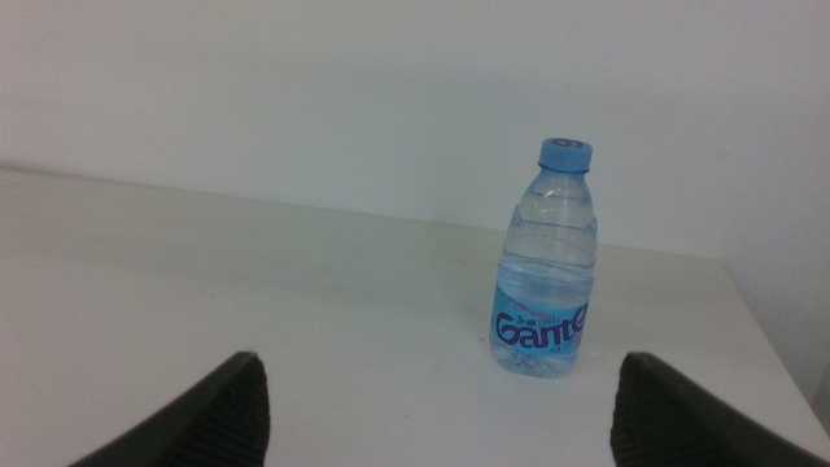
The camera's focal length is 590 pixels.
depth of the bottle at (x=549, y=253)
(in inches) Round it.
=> Around 15 inches.
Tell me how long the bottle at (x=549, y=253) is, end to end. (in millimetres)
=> Around 167 millimetres.
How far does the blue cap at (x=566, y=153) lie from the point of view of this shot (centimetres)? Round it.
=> Around 35 centimetres.
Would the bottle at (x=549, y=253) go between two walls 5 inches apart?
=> Yes.
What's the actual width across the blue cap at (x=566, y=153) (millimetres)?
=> Around 29 millimetres.
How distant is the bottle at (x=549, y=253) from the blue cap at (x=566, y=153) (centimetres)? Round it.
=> Around 7 centimetres.
